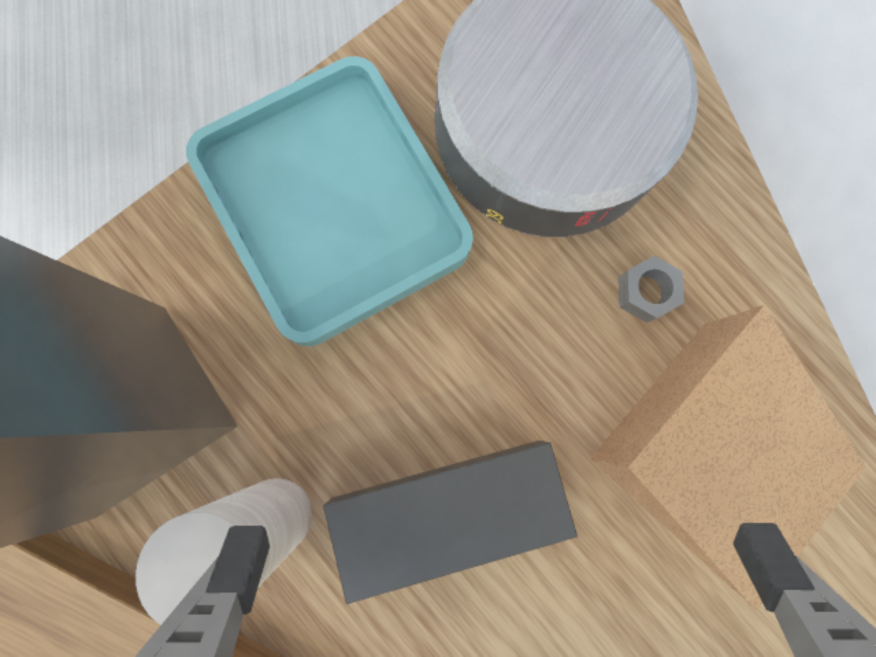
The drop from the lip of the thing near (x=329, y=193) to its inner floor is 0.8 centimetres.
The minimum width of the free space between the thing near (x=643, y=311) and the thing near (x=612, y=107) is 1.8 centimetres.
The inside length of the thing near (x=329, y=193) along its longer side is 7.8 centimetres.
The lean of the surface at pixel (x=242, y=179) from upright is 90°.
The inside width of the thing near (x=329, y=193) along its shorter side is 6.7 centimetres.
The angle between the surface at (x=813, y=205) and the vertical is 0°.
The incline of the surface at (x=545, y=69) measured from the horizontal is 0°.
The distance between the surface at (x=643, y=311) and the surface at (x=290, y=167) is 13.4 centimetres.
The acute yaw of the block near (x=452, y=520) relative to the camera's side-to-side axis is 15°.
